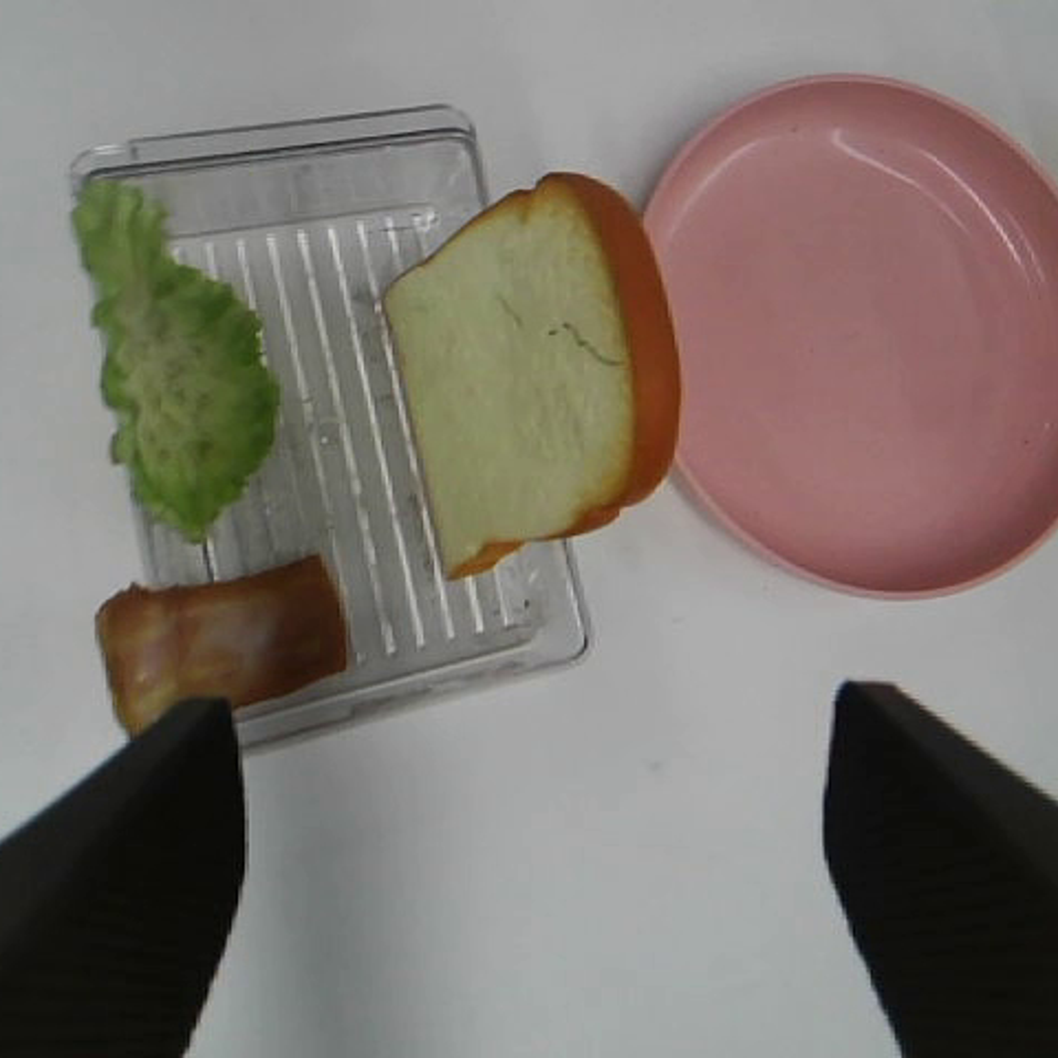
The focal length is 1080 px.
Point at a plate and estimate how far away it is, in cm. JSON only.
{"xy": [880, 276], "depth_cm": 45.8}
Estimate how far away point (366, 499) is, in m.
0.40
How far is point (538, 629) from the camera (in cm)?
40.6
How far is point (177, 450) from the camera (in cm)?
36.0
